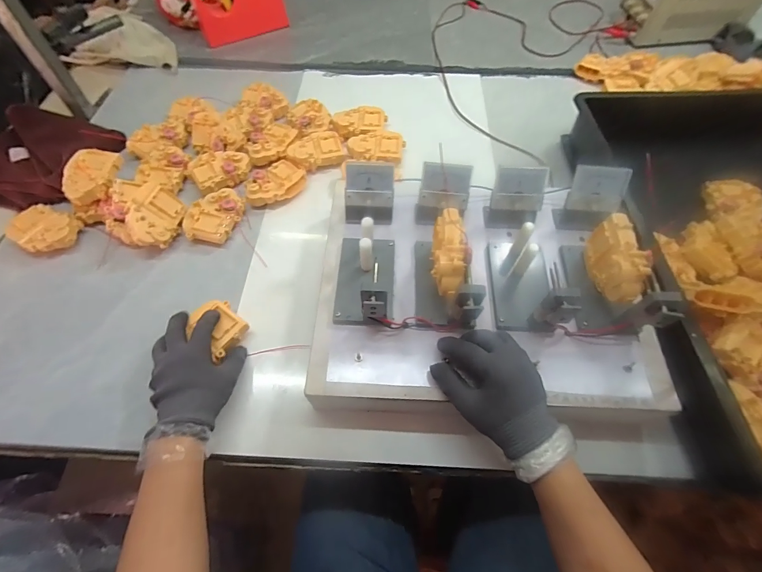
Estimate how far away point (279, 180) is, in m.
0.580
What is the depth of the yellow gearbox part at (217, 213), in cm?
56.0
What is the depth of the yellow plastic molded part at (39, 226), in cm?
54.0
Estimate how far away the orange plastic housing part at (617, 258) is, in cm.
40.6
